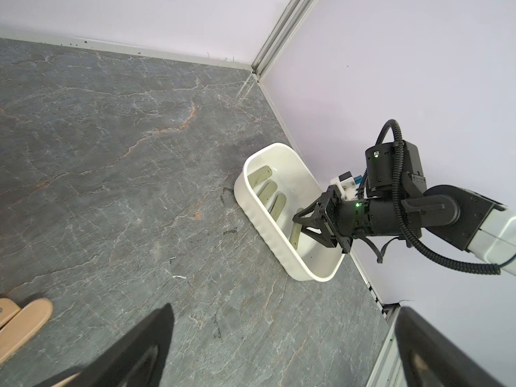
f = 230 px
Q1. how far sideways is the frosted white plastic tub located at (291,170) from the tool tip
Use cm.
A1. Right 3.0 cm.

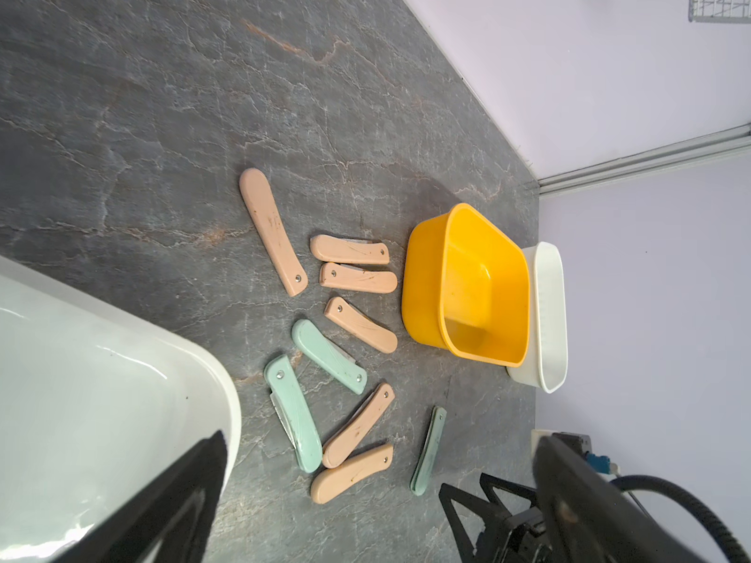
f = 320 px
Q2. how far sideways is the yellow box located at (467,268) from the tool tip
Use cm.
A2. Right 15.0 cm.

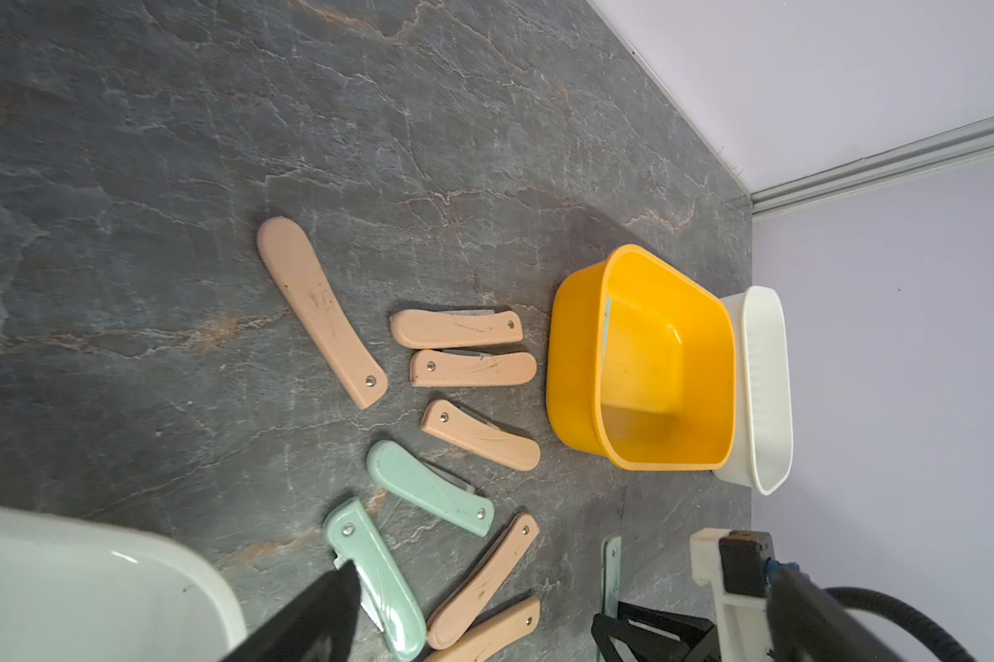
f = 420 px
Q3. how far sideways is the yellow box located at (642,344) from the tool tip
Use cm.
A3. Right 9.9 cm.

